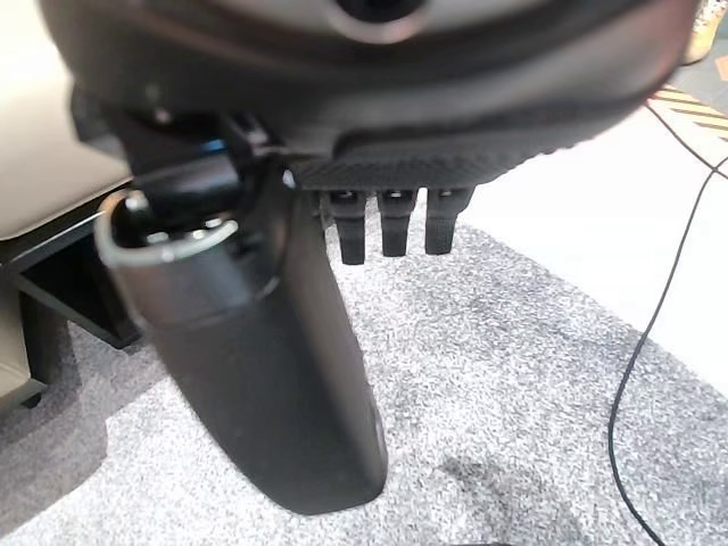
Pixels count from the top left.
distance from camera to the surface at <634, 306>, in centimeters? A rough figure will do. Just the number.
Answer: 45
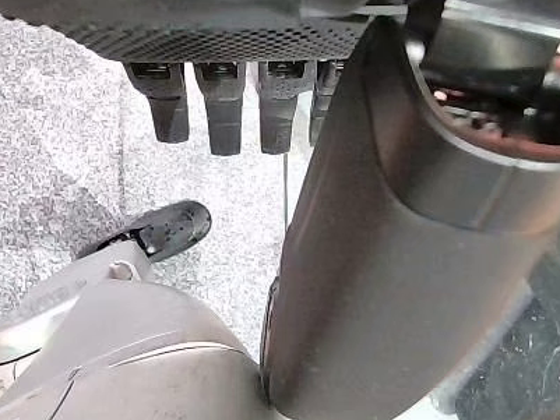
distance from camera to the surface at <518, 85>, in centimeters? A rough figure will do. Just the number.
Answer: 6
